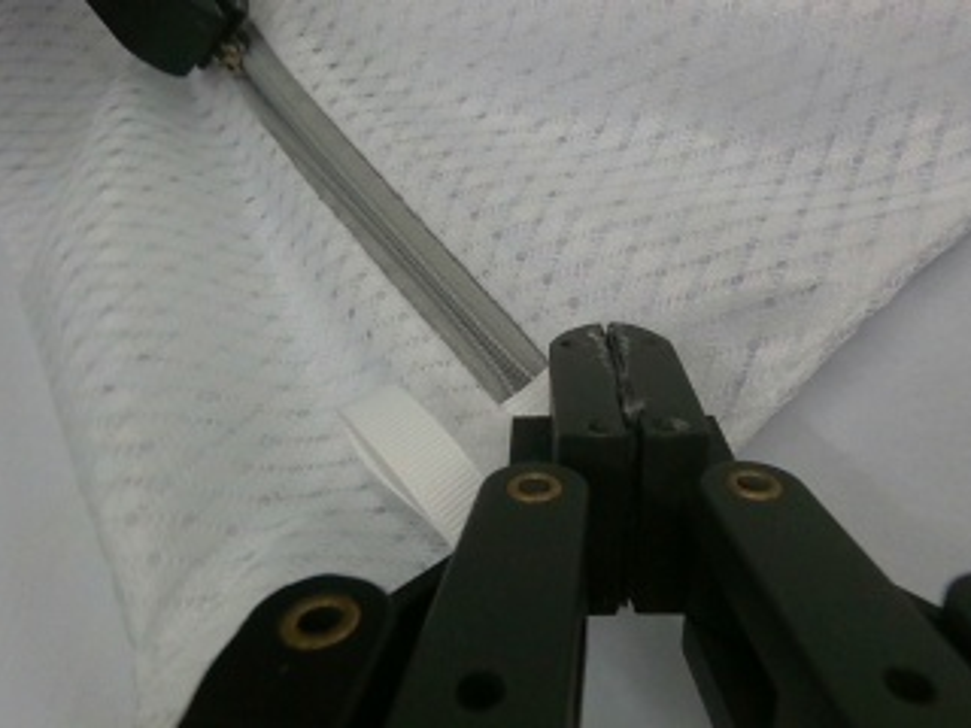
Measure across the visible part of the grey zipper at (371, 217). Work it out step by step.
Actual size ≈ 1.2 cm
Endpoints: (353, 234), (399, 194)
Size in the image = sqrt((399 - 353)^2 + (234 - 194)^2) = 61 px
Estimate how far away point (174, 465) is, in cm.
10.3
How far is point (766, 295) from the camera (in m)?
0.100
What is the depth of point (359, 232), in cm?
13.0
